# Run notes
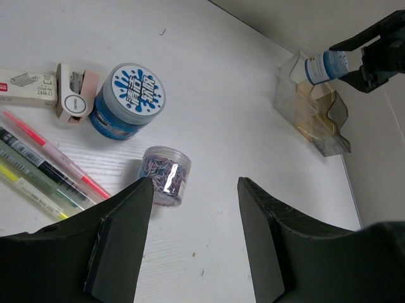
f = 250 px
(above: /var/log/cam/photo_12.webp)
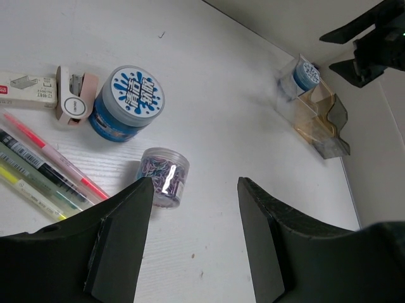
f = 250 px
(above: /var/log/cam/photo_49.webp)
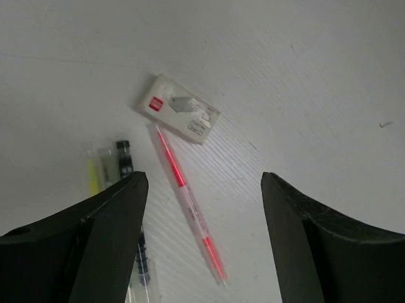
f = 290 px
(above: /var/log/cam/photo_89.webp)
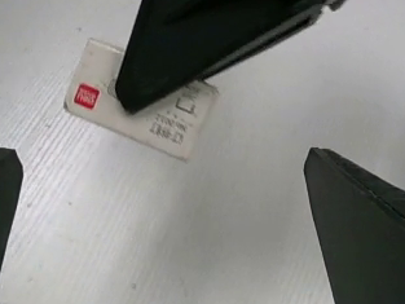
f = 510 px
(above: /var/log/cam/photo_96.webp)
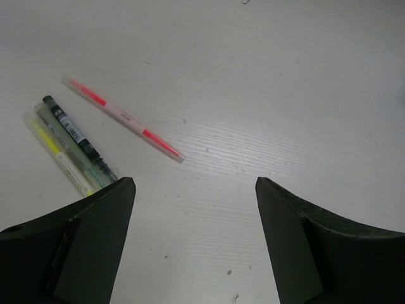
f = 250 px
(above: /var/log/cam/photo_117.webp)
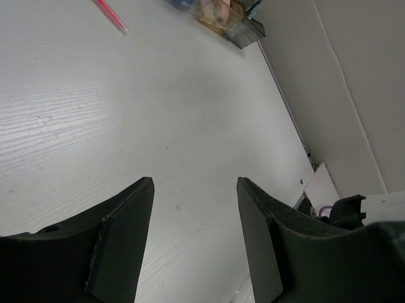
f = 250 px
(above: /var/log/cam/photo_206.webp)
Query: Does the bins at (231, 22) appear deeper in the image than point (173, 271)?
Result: yes
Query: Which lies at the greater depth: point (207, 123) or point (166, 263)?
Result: Point (207, 123) is the more distant one.
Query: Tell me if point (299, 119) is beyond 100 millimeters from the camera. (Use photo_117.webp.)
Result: yes
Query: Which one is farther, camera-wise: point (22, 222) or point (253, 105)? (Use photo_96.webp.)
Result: Point (253, 105), it's more distant.
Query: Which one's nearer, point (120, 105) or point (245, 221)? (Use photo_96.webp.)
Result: Point (120, 105) is closer.
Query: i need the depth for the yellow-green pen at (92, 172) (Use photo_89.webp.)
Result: Approximately 204 millimeters.
